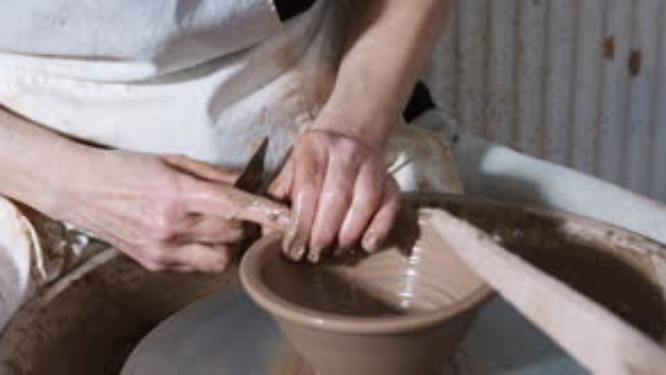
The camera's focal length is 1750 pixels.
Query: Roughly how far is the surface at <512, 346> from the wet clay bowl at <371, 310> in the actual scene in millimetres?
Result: 100 mm.
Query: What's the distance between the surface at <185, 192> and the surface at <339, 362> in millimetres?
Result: 184 mm.
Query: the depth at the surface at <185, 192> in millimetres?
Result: 1181 mm.
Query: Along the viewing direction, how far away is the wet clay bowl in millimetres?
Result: 1187 mm.
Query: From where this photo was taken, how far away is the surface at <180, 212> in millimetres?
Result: 1185 mm.
